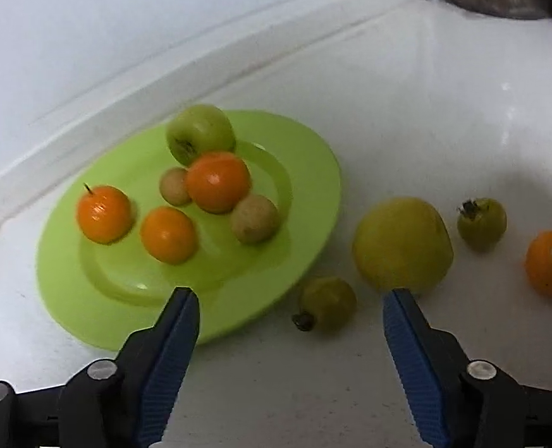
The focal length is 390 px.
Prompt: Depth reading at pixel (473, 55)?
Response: 0.375m

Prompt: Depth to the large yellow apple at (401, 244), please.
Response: 0.169m

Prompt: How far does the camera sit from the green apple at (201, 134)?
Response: 0.269m

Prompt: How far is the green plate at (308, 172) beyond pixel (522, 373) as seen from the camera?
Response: 0.105m

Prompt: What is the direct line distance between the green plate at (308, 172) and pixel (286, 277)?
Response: 0.086m

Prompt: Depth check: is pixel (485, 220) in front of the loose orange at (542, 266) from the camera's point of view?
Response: no

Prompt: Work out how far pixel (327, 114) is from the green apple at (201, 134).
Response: 0.121m

